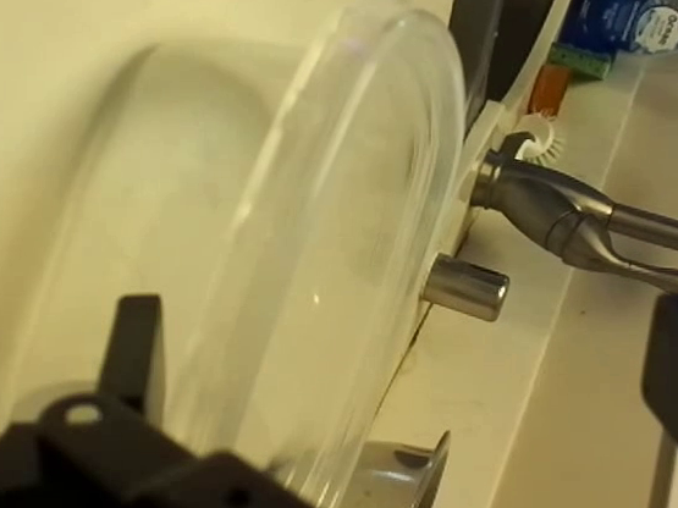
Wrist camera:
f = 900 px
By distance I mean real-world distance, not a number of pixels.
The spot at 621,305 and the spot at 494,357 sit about 16.1 cm from each other.
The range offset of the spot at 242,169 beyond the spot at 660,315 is 11.2 cm.
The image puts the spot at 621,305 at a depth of 88.2 cm.
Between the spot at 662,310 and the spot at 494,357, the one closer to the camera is the spot at 662,310.
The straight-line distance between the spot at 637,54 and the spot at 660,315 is 106.1 cm.
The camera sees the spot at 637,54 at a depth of 114.6 cm.
